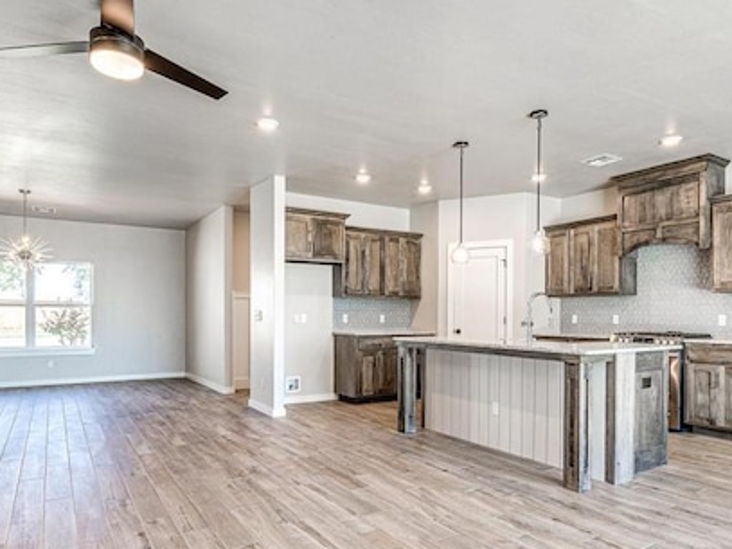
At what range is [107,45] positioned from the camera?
243 cm

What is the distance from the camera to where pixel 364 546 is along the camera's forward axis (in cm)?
265

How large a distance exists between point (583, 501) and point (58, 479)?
3.71 metres

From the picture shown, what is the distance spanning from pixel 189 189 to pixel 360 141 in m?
3.00

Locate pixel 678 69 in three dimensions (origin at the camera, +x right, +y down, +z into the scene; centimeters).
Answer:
(204, -132, 350)

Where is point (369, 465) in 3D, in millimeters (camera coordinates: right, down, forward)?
(34, 1526, 4110)

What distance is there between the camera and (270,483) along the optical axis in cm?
372

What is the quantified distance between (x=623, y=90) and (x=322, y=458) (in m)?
3.63

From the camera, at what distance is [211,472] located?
3.99 metres

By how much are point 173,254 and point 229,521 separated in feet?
26.1

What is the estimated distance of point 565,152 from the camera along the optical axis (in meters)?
5.34

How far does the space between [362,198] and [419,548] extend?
18.7 feet

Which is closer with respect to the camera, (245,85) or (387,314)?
(245,85)

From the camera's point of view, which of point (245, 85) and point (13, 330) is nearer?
point (245, 85)

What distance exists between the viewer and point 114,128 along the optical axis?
190 inches

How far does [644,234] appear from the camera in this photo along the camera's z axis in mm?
5835

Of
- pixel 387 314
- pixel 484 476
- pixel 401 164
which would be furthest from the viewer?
pixel 387 314

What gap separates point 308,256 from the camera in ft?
23.1

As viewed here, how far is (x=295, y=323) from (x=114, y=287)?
13.9 feet

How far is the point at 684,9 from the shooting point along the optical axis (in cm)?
284

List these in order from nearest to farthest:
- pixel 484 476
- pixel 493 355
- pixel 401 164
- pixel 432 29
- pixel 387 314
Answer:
pixel 432 29
pixel 484 476
pixel 493 355
pixel 401 164
pixel 387 314

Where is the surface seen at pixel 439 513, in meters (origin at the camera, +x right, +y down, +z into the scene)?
(0.45, 1.44, 3.06)

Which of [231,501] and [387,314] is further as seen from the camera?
[387,314]
